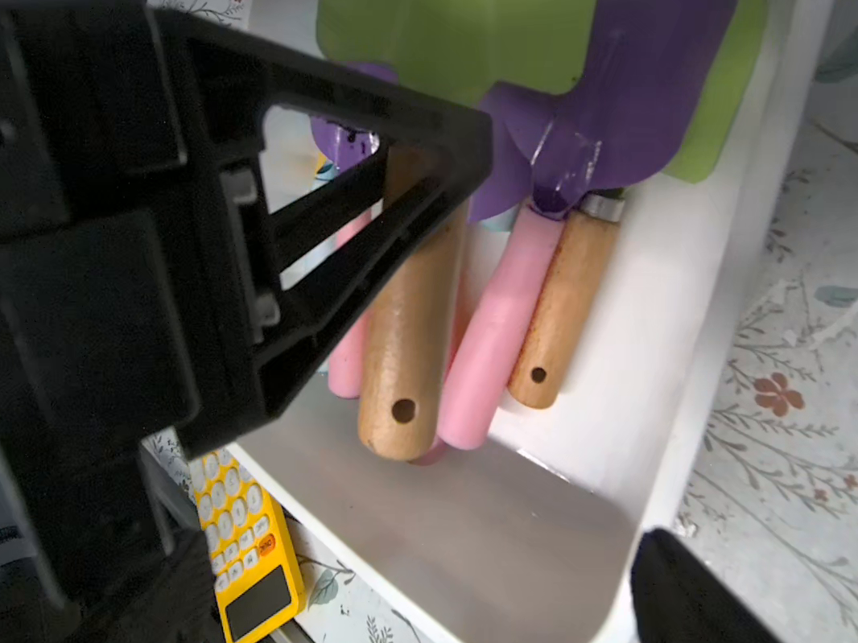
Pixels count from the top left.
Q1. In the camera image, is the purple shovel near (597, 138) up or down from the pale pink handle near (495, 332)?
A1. up

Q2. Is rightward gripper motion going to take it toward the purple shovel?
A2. yes

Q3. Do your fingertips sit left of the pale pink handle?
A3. yes

